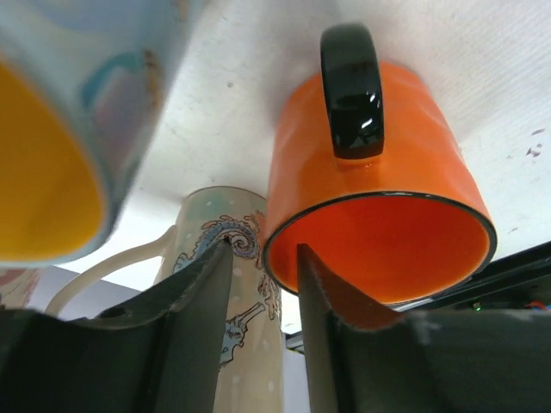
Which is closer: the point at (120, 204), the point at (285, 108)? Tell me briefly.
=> The point at (120, 204), by the look of it.
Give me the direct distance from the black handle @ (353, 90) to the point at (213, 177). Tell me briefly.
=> roughly 0.147 m
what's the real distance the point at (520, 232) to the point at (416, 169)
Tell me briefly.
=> That's roughly 0.212 m.
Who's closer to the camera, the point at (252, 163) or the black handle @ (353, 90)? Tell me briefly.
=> Should be the black handle @ (353, 90).
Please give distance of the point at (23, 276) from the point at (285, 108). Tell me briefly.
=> That's roughly 0.149 m.
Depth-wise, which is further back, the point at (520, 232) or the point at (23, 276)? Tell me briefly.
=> I'd go with the point at (520, 232).
